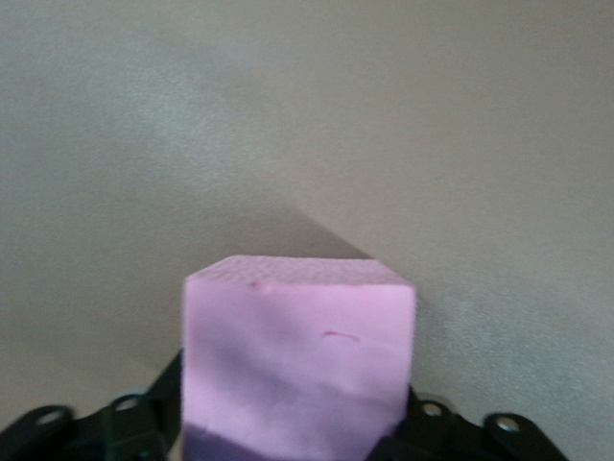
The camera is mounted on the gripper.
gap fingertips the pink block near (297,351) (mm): 76
